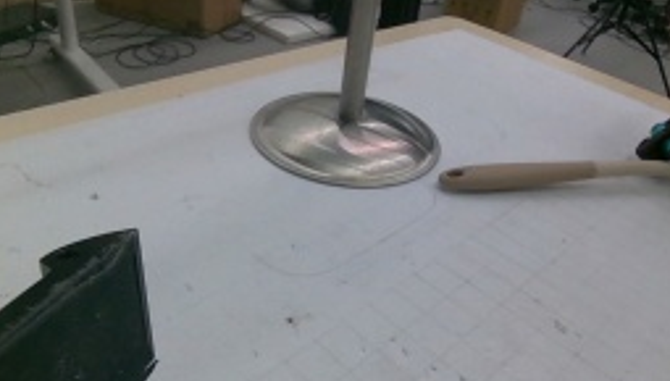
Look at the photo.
Query: I want to know how far the spoon located at (x=542, y=172) is from the camera.
Result: approximately 41.9 cm
Query: The spot at pixel (x=132, y=9) and the spot at pixel (x=69, y=22): which of them is farther from the lens?
Result: the spot at pixel (x=132, y=9)
Query: Identify the one closer to the camera: the spot at pixel (x=313, y=6) or the spot at pixel (x=332, y=208).
Result: the spot at pixel (x=332, y=208)
Query: Can you tell if the spot at pixel (x=240, y=211) is more than 23 cm away from the camera? (yes/no)
Result: yes
Query: Need depth of the spot at pixel (x=503, y=3) from the camera.
Result: approximately 272.6 cm
